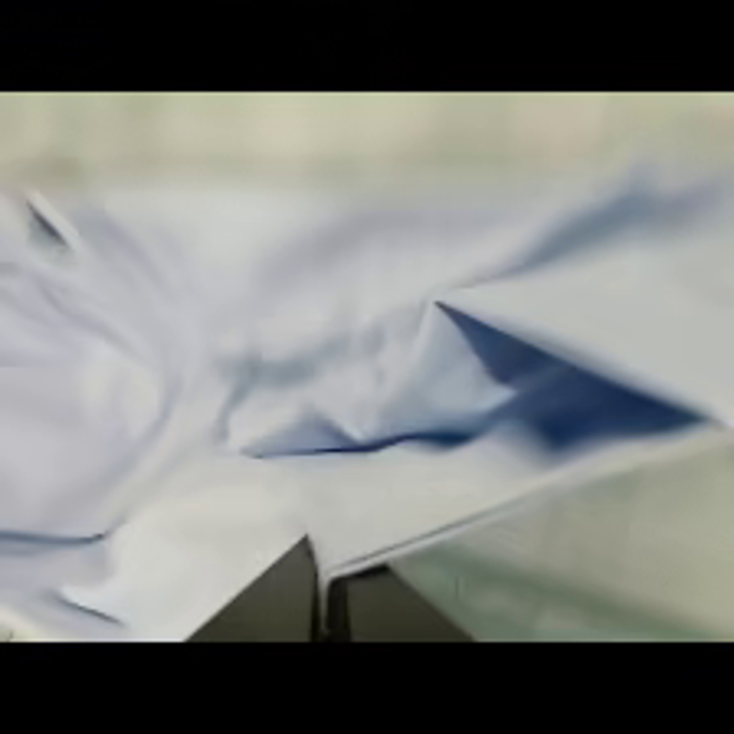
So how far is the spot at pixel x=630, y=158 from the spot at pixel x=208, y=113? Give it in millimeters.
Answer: Just about 242 millimeters.
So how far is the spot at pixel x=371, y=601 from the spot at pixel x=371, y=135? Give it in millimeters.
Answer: Just about 290 millimeters.
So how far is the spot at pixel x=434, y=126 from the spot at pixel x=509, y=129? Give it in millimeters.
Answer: Just about 38 millimeters.
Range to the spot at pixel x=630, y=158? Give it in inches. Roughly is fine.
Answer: 12 inches from the camera.
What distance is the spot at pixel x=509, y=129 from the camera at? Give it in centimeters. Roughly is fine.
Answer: It's 34 centimeters away.
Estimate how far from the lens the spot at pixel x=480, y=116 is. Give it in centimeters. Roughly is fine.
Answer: That's 35 centimeters.
